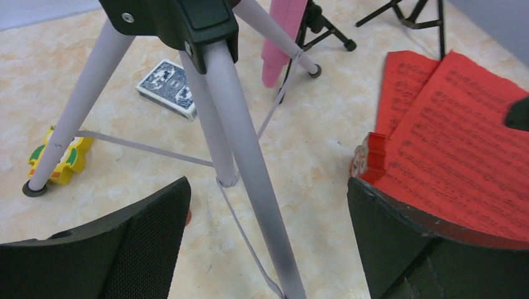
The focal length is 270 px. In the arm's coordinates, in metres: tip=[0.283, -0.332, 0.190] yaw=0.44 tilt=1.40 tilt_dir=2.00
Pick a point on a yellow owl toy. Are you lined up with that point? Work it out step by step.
Yellow owl toy: at (72, 162)
Where the gripper would land, going straight down: (268, 184)
Gap right in the picture ≈ -0.221 m
Gap up in the picture ≈ 0.084 m
Picture right, in the arm's axes = (cos(yaw), sin(yaw)) = (cos(0.44), sin(0.44)) = (0.905, 0.426)
Picture up, in the arm's axes = (-sin(yaw), cos(yaw)) = (-0.426, 0.905)
Move = gap right × picture right + gap up × picture up = -0.221 × (0.905, 0.426) + 0.084 × (-0.426, 0.905) = (-0.236, -0.018) m
Target = tip + move = (0.283, -0.332) + (-0.236, -0.018) = (0.047, -0.350) m
Length of the move = √((-0.236)² + (-0.018)²) = 0.237 m
Lined up (within 0.02 m)? 0.237 ≥ 0.02, so no
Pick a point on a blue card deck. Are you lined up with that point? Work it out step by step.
Blue card deck: at (162, 87)
Where the gripper would land, going straight down: (268, 184)
Gap right in the picture ≈ -0.138 m
Gap up in the picture ≈ 0.200 m
Picture right, in the arm's axes = (cos(yaw), sin(yaw)) = (cos(0.44), sin(0.44)) = (0.905, 0.426)
Picture up, in the arm's axes = (-sin(yaw), cos(yaw)) = (-0.426, 0.905)
Move = gap right × picture right + gap up × picture up = -0.138 × (0.905, 0.426) + 0.200 × (-0.426, 0.905) = (-0.210, 0.122) m
Target = tip + move = (0.283, -0.332) + (-0.210, 0.122) = (0.073, -0.210) m
Length of the move = √((-0.210)² + 0.122²) = 0.243 m
Lined up (within 0.02 m)? 0.243 ≥ 0.02, so no
